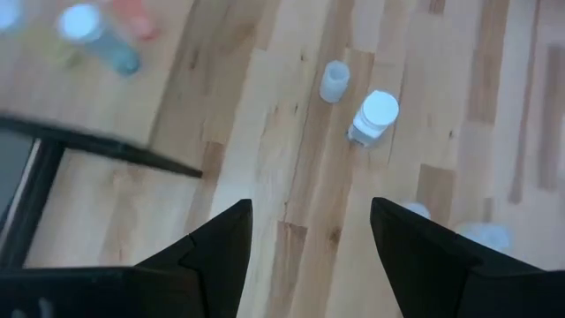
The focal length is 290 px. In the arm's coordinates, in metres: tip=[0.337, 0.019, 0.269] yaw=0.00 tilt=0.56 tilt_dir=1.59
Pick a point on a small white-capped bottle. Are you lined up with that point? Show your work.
Small white-capped bottle: pixel (377, 114)
Where the gripper would land: (296, 221)
Gap right in the picture: about 0.088 m
Gap up in the picture: about 0.113 m
Picture right, in the arm's axes = (cos(yaw), sin(yaw)) = (cos(0.00), sin(0.00)) = (1.000, 0.000)
Picture up, in the arm's axes = (-sin(yaw), cos(yaw)) = (0.000, 1.000)
Move = gap right * picture right + gap up * picture up = 0.088 * (1.000, 0.000) + 0.113 * (0.000, 1.000) = (0.088, 0.113) m
New position = tip + move = (0.337, 0.019) + (0.088, 0.113) = (0.425, 0.132) m
Length of the move = sqrt(0.088^2 + 0.113^2) = 0.143 m
Lined up (within 0.02 m)? 0.143 >= 0.02, so no
